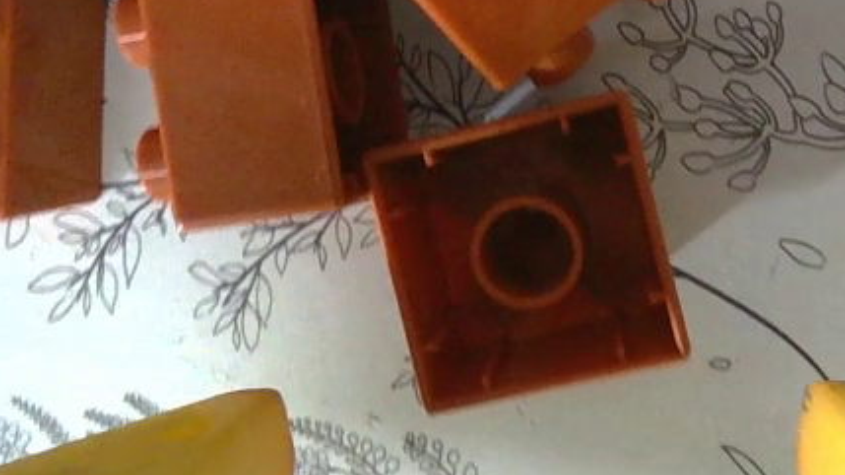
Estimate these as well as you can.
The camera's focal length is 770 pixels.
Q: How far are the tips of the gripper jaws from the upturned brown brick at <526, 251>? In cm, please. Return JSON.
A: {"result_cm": 2.1}
